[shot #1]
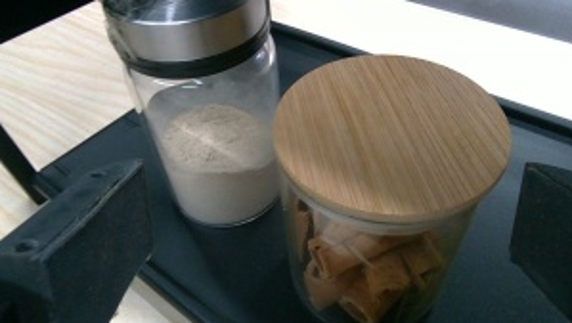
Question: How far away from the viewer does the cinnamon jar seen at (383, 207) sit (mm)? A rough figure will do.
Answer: 103mm

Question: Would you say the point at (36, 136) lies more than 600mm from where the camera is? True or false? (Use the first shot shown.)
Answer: false

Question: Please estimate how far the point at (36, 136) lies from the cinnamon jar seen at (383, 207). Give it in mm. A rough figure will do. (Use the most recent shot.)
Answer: 245mm

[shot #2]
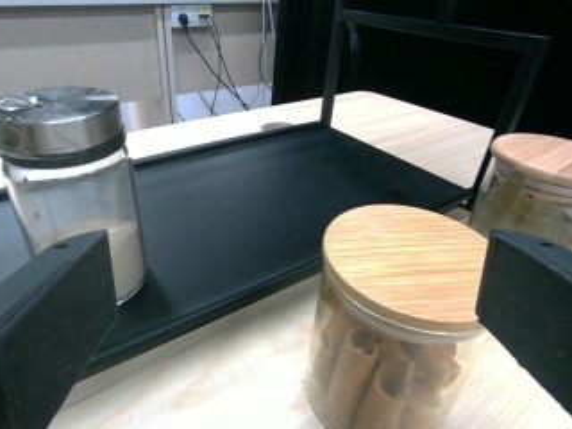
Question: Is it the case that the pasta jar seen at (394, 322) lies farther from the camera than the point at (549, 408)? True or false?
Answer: false

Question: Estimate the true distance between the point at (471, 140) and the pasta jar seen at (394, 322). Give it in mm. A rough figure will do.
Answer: 431mm

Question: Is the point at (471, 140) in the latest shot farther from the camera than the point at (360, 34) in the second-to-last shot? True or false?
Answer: true

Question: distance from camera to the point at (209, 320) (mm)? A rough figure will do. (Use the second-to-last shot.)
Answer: 173mm

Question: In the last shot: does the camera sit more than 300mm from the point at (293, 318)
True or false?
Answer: false

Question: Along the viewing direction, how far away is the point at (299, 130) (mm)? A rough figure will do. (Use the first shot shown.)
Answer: 122mm

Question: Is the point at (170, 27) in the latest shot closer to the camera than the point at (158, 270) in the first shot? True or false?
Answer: false

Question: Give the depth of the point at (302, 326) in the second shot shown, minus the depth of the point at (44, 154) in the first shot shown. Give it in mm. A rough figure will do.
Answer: -47mm

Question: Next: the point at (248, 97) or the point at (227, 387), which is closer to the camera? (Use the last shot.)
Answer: the point at (227, 387)

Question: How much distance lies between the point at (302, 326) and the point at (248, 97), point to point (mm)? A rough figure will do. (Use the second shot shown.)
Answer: 1658mm

